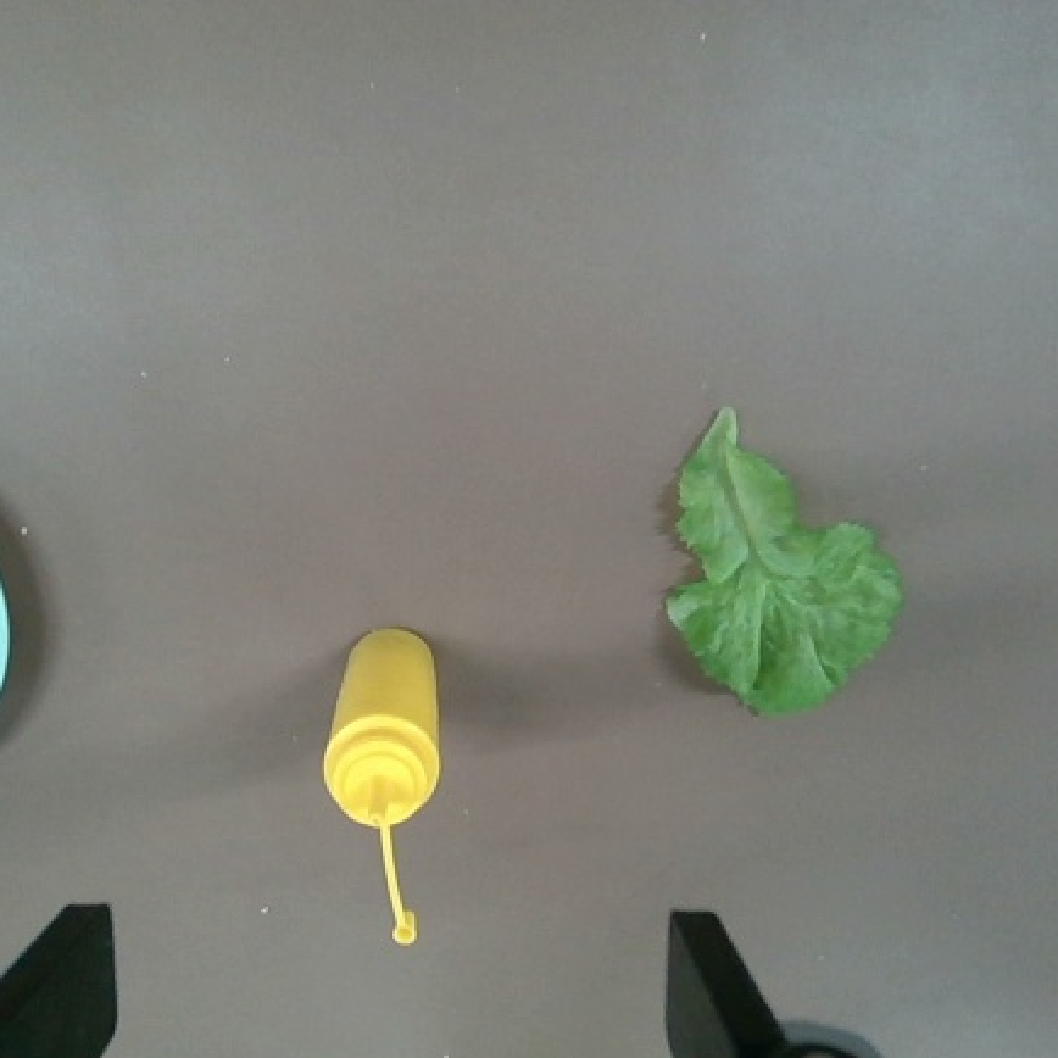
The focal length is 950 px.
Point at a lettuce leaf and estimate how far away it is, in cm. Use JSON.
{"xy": [793, 608], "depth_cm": 51.2}
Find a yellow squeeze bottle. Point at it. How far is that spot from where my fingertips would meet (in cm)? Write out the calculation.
Where the fingertips would meet: pixel (399, 932), depth ≈ 16.4 cm
Yellow squeeze bottle: pixel (383, 749), depth ≈ 37.6 cm
Ahead = object depth − fingertip depth = 37.6 − 16.4 = 21.2 cm
Right of the fingertips ≈ -2.0 cm
Down from the fingertips ≈ 0.4 cm
Distance = √(ahead² + right² + down²) = √(21.2² + (-2.0)² + 0.4²) = 21.3 cm
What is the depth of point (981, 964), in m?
0.587
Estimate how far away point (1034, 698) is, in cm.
54.2
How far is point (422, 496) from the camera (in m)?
0.499
